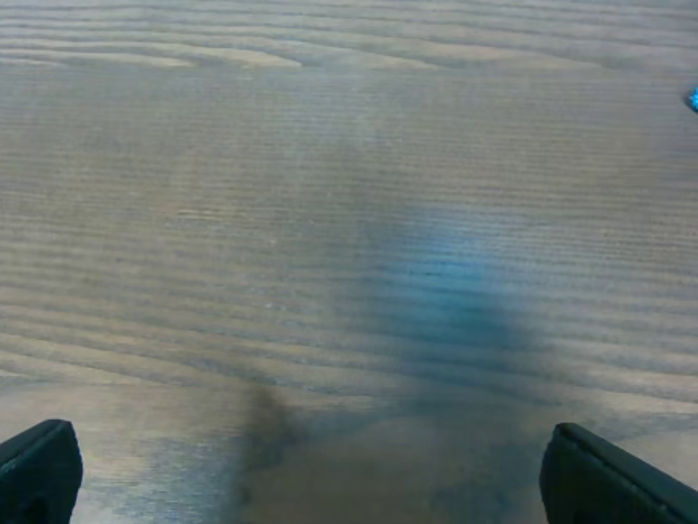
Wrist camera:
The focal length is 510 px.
Operator: So how far away from us is the surface at (x=7, y=392) in this picture? Answer in a sentence.
Robot: The surface at (x=7, y=392) sits 18.2 centimetres from the camera.
Operator: Need depth of the surface at (x=577, y=435) from the camera. Answer in a sentence.
Robot: The camera is separated from the surface at (x=577, y=435) by 8.9 centimetres.
Operator: The surface at (x=633, y=173) is how far from the camera? Answer in a sentence.
Robot: The range from the camera to the surface at (x=633, y=173) is 24.2 centimetres.
Operator: The surface at (x=116, y=318) or the surface at (x=324, y=520): which one is nearer the camera? Answer in a sentence.
Robot: Out of the surface at (x=116, y=318) and the surface at (x=324, y=520), closest to the camera is the surface at (x=324, y=520).
Operator: The surface at (x=259, y=278) is how far from the camera? Answer in a sentence.
Robot: In this image, the depth of the surface at (x=259, y=278) is roughly 20.9 centimetres.
Operator: Depth reading at the surface at (x=228, y=428)? Answer in a sentence.
Robot: Along the camera's viewing axis, the surface at (x=228, y=428) is 17.8 centimetres out.
Operator: Find the real distance, not the image one, between the surface at (x=633, y=173) and the surface at (x=228, y=428). Answer in a sentence.
Robot: The surface at (x=633, y=173) and the surface at (x=228, y=428) sit about 21.0 centimetres from each other.
